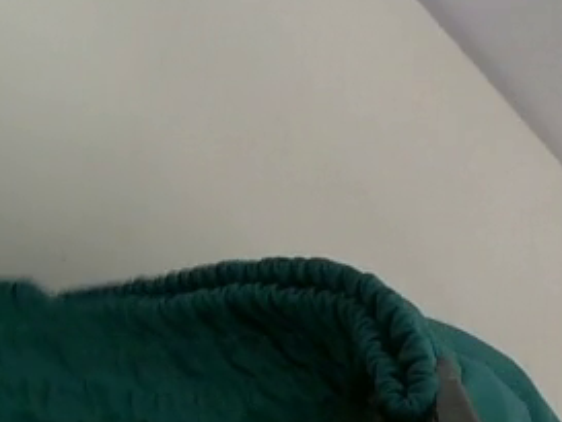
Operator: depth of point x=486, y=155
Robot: 65.9 centimeters
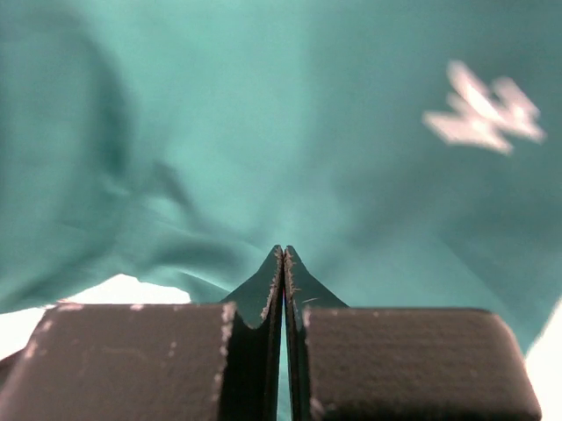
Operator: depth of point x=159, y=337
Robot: 3.3 centimeters
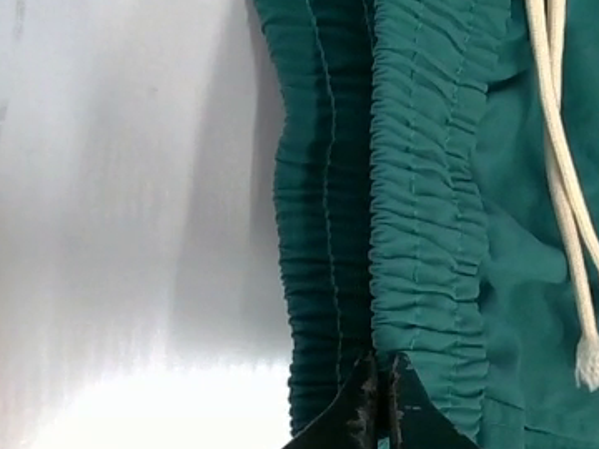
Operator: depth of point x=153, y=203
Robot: 18.7 centimeters
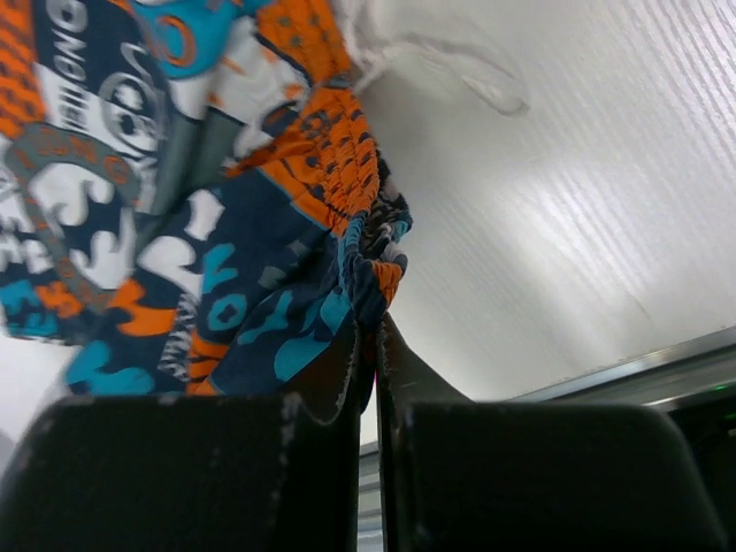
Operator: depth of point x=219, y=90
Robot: 22.6 centimeters
